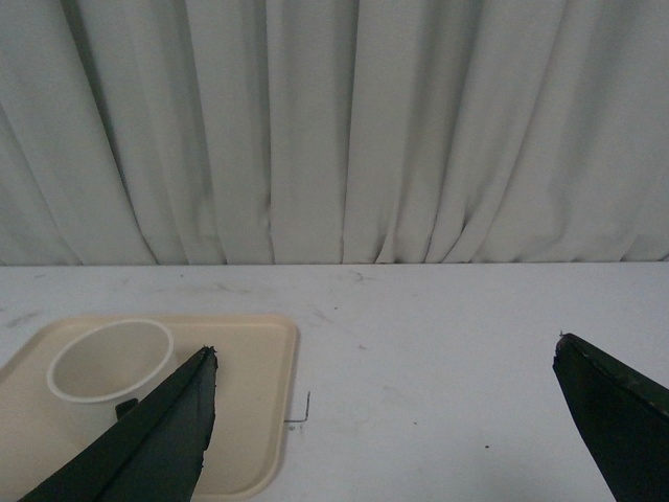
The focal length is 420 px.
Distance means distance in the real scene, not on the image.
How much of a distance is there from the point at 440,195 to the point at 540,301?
19.3 cm

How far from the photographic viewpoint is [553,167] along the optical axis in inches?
20.32

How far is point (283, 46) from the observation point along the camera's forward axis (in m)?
0.422

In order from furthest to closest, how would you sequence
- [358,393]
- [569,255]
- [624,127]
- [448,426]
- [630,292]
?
1. [569,255]
2. [630,292]
3. [624,127]
4. [358,393]
5. [448,426]

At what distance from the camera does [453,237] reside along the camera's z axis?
57.1 cm

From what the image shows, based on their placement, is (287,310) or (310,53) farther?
(287,310)

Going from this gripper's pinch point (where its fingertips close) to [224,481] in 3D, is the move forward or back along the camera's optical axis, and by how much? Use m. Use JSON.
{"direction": "forward", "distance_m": 0.236}

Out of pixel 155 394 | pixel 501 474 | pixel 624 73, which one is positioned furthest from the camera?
pixel 624 73

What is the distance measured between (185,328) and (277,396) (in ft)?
0.538

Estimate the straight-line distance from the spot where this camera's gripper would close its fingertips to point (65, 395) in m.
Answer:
0.296

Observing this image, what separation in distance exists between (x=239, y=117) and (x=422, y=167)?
225 millimetres

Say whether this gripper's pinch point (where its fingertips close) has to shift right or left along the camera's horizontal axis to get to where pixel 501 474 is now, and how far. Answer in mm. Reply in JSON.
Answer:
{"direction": "right", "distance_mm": 131}

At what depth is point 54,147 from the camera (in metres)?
0.484

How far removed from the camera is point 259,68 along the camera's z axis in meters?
0.439

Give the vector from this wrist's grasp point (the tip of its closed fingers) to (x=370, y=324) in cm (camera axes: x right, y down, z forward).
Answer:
(3.5, 6.1, 40.6)

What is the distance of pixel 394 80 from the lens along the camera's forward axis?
1.449 ft

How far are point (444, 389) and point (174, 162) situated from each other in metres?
0.391

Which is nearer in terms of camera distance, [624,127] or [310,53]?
[310,53]

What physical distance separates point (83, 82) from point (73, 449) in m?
0.371

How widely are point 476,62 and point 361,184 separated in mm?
182

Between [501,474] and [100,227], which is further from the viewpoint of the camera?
[100,227]

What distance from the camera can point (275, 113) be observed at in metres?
0.458

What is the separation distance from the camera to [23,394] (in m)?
0.417

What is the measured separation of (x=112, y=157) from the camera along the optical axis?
0.500 meters

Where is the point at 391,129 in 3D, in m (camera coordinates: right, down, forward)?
(0.064, -0.144, 0.471)

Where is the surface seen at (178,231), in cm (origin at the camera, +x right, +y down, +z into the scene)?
(-21.0, -3.3, 55.7)

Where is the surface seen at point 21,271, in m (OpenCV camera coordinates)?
(-0.462, 0.023, 0.607)
